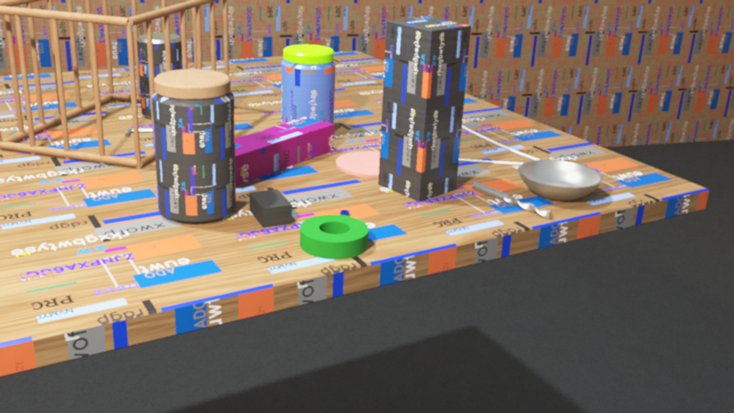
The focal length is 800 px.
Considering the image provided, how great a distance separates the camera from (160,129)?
2.730 ft

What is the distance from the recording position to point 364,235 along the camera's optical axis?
0.815 metres

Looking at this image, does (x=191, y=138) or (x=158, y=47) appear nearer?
(x=191, y=138)

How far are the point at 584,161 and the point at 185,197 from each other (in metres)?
0.574

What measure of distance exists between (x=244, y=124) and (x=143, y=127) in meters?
0.148

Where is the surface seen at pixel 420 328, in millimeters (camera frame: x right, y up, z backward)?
(160, -364, -2399)

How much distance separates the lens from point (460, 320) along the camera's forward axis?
245.0 cm

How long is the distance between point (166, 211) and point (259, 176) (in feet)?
0.557

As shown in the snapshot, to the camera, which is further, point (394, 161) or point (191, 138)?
point (394, 161)

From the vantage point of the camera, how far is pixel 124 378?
82.63 inches

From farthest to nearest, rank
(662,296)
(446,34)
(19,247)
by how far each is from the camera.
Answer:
(662,296) → (446,34) → (19,247)

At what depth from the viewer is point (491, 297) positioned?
259.5cm

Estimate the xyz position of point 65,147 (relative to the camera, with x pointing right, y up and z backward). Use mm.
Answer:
(-388, 75, -1034)

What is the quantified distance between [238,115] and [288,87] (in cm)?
15.2

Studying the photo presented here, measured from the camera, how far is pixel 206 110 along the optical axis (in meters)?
0.819

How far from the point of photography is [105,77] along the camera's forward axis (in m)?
1.453

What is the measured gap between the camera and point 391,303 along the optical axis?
2.530 metres
